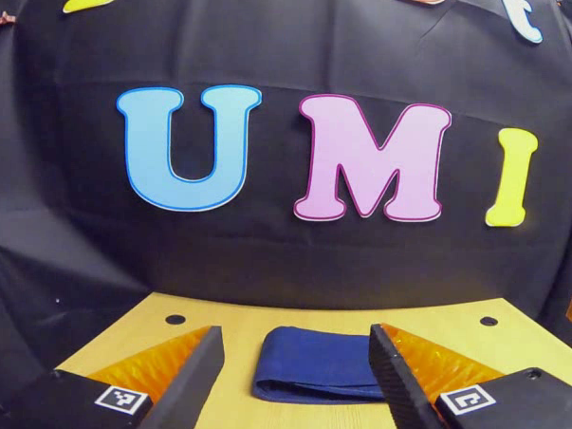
What is the depth value of the jeans seen at (314, 365)?
Answer:
about 21.9 inches
Need the closer of point (81, 331) and point (442, 376) to the camera.
Answer:
point (442, 376)
ok so point (453, 157) and point (194, 288), which one is further away from the camera in this shot
Answer:
point (194, 288)
how far apart point (206, 97) and the jeans seen at (314, 365)
Answer:
about 27.7 inches
How far away from the viewer does point (206, 97) sit?
Answer:
about 24.7 inches
Find the distance between point (317, 62) and the camera.
Answer:
about 24.1 inches
If I'm looking through this camera, how far away is point (442, 26)?
Answer:
about 23.0 inches
Tell me the distance between point (453, 157) and point (442, 376).
Answer:
about 28.4 inches
